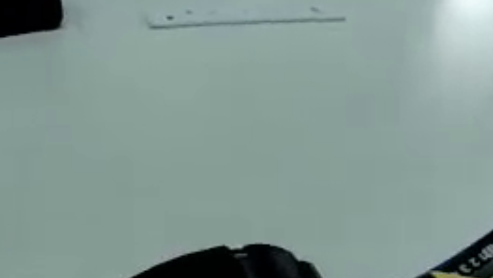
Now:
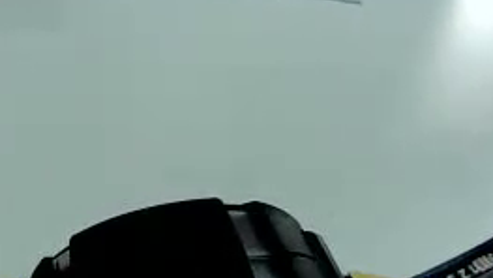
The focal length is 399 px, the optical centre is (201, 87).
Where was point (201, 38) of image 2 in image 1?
[201, 80]
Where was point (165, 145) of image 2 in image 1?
[183, 190]
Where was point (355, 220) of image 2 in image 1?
[362, 235]
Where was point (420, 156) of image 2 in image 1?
[419, 165]
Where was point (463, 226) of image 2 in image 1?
[465, 224]
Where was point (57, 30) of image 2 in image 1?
[65, 91]
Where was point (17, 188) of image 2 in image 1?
[56, 247]
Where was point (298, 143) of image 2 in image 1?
[304, 171]
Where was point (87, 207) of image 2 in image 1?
[121, 256]
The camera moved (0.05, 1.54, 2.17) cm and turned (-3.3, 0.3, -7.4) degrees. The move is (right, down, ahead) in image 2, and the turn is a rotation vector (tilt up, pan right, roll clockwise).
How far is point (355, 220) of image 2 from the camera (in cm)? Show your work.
Same point in image 1: (362, 235)
Lens distortion: too large to triangulate
Depth by eye ≈ 19.8 cm
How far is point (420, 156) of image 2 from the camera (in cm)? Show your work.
Same point in image 1: (419, 165)
Lens distortion: too large to triangulate
Depth by eye ≈ 25.5 cm
